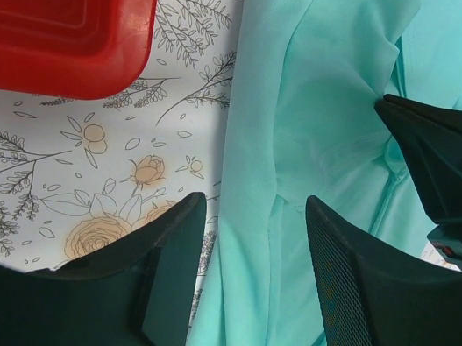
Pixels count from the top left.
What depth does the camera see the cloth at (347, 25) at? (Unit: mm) Around 207 millimeters.
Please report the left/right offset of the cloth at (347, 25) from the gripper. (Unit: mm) It's 56 millimeters to the right.
